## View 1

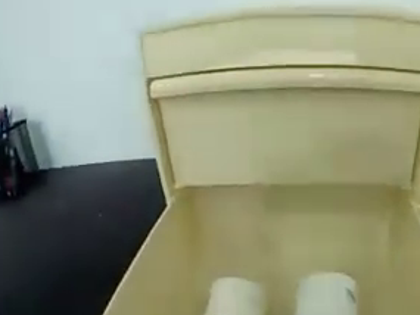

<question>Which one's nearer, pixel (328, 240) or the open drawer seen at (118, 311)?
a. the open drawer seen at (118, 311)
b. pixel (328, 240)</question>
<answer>a</answer>
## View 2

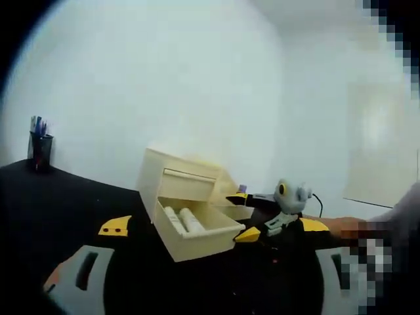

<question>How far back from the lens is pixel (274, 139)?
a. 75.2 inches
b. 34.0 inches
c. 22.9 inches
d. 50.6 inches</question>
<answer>b</answer>
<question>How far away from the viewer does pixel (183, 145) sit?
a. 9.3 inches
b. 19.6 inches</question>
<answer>b</answer>
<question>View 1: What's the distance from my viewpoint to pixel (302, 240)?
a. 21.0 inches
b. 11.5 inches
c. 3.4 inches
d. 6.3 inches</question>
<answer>d</answer>
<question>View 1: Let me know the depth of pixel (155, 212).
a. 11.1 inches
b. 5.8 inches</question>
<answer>a</answer>
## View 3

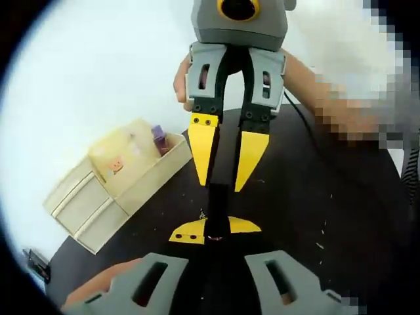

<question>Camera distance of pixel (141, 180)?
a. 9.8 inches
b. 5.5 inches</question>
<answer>a</answer>
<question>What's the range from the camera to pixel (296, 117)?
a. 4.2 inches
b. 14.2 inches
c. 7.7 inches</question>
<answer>b</answer>
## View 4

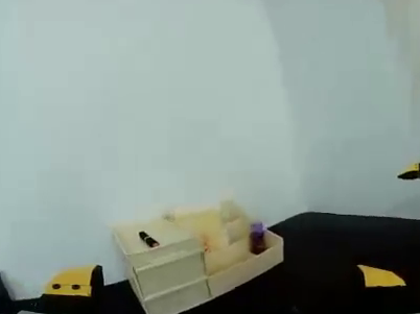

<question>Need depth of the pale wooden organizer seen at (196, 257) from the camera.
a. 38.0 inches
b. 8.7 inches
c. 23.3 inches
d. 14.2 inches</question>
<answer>d</answer>
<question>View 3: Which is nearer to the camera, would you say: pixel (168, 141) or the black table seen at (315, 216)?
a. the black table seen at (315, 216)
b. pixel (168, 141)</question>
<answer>a</answer>
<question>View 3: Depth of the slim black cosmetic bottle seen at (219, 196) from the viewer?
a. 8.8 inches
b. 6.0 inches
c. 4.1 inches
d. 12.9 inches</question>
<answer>c</answer>
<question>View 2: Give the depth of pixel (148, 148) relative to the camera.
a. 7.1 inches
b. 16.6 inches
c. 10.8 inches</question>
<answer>b</answer>
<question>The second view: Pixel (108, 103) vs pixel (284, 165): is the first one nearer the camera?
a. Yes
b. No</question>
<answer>a</answer>
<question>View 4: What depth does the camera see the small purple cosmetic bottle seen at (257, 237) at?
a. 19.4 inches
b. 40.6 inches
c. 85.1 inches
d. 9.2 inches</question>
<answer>a</answer>
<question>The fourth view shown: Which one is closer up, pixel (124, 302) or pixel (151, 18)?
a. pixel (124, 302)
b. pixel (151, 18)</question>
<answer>a</answer>
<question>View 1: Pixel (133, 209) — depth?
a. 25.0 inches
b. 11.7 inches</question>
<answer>b</answer>
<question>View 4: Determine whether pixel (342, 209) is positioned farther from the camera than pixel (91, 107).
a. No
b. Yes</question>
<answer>b</answer>
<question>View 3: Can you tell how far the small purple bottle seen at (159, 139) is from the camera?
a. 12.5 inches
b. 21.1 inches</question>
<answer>a</answer>
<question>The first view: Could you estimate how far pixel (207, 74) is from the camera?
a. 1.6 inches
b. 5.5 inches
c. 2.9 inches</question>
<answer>b</answer>
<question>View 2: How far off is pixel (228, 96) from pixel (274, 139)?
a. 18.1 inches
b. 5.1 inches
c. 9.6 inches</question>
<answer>a</answer>
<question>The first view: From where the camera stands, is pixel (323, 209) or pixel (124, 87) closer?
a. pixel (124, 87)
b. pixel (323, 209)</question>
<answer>b</answer>
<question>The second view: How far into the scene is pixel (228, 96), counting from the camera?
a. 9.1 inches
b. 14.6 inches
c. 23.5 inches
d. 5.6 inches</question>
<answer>c</answer>
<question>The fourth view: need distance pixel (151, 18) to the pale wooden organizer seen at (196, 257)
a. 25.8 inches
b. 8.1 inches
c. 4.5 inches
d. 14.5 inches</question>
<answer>a</answer>
